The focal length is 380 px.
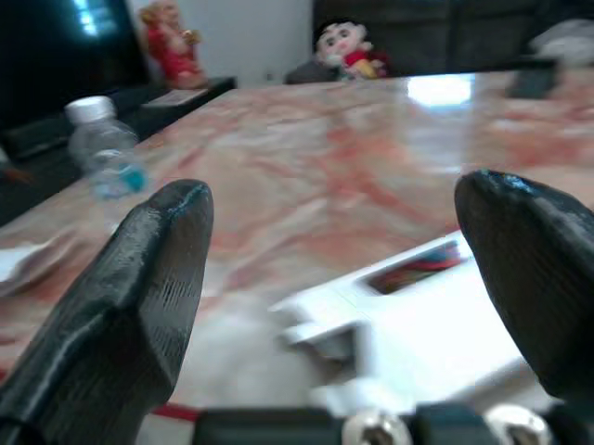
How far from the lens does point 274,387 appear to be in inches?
8.60

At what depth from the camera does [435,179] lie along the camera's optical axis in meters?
0.410

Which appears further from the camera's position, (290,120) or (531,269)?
(290,120)

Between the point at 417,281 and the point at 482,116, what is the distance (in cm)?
43.0

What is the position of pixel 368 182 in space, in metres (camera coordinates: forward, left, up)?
(0.421, -0.083, 0.038)

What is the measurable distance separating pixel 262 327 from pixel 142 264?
20.9cm

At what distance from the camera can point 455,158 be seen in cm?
44.8

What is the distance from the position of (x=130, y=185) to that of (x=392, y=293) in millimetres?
270

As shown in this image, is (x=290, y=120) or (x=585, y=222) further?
(x=290, y=120)

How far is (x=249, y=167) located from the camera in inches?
19.68

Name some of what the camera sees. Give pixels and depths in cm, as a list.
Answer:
- white packet [418, 306]: 21.6 cm

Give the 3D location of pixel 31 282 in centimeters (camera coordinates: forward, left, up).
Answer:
(33.5, 23.4, -5.9)

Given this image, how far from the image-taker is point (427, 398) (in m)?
0.173

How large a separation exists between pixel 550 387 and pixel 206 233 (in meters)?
0.081

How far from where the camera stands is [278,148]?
0.543 m

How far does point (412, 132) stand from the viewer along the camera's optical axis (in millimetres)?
537

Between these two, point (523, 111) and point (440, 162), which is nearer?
point (440, 162)

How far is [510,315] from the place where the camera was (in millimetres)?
80
